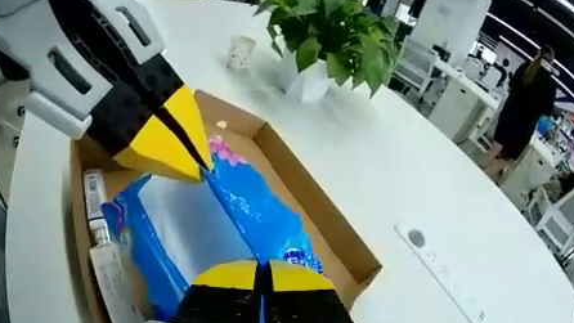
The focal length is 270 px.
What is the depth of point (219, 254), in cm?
11.8
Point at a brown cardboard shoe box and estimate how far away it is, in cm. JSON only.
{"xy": [349, 264], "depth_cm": 31.4}
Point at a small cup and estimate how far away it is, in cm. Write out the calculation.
Pixel: (241, 48)
Endpoints: (234, 69), (245, 36)
Size in pixels = √((245 − 234)² + (69 − 36)²) = 35 px
Real size ≈ 9.9 cm
Depth = focal length × real size / size in pixels = 270 × 9.9 / 35 = 76.4 cm
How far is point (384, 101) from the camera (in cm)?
90.6
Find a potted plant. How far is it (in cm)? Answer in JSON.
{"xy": [335, 39], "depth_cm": 55.5}
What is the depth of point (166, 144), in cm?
12.1
